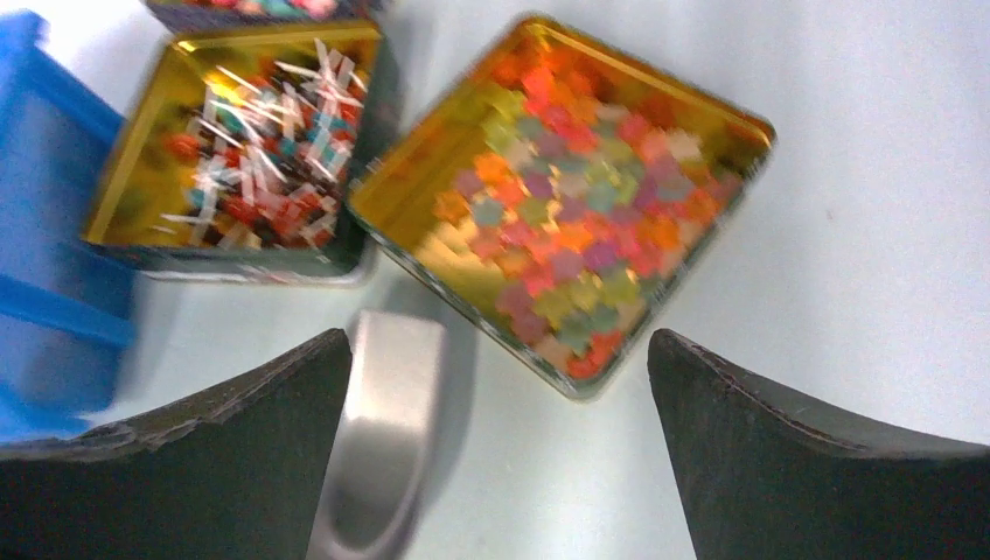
### Must the end effector translate rightward to align with the blue crate at (67, 329)? (yes/no)
no

### From the fingertips, how far forward (along the gripper axis) is the blue crate at (67, 329)? No need to be exact. Say it as you would aloud.
eight centimetres

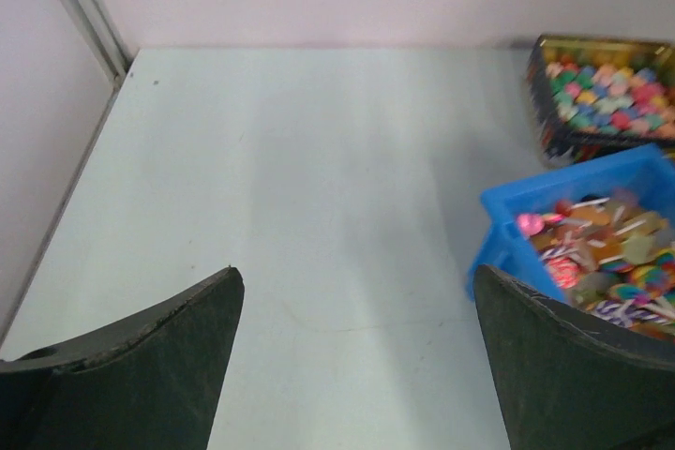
### Must the end effector translate rightward to align with the blue crate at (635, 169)? (yes/no)
yes

### From the fingertips, how far forward (along the gripper axis) is the blue crate? No need to be exact. Say it as you would aloud.
fifteen centimetres

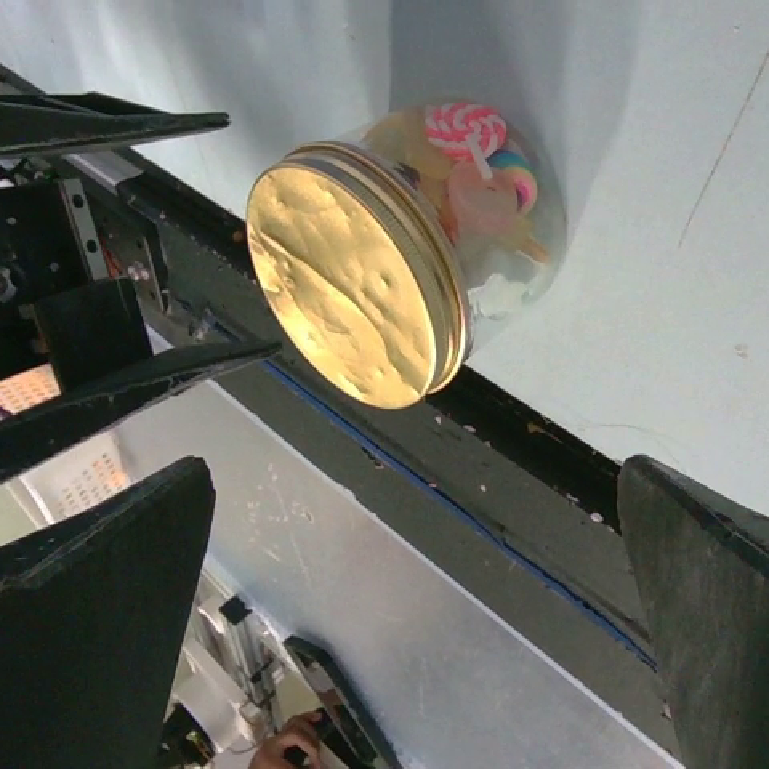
### Must the end effector translate rightward to align with the gold lid? (yes/no)
no

### From the fingertips, how far forward (along the gripper axis) is the gold lid? No need to be exact. Say it as you would aloud.
seven centimetres

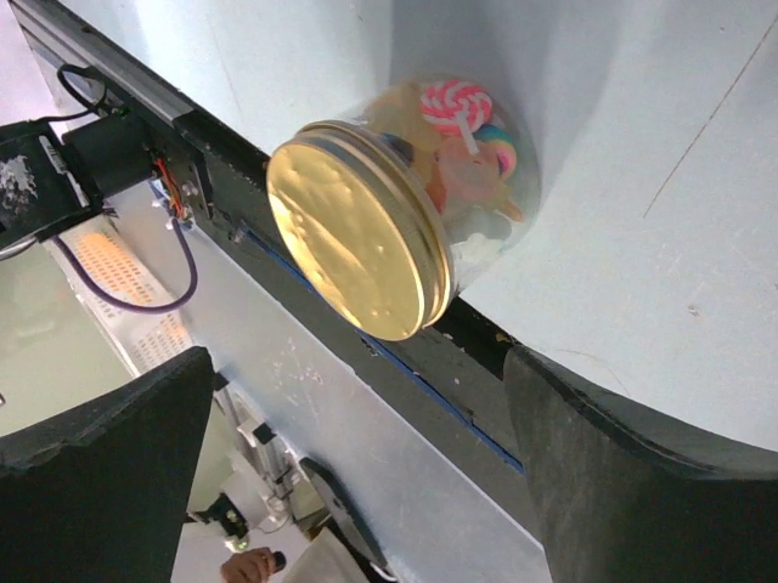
### From the fingertips, how far forward (along the gripper axis) is the gold lid at (360, 233)? No need to be exact. Say it as you would aloud.
four centimetres

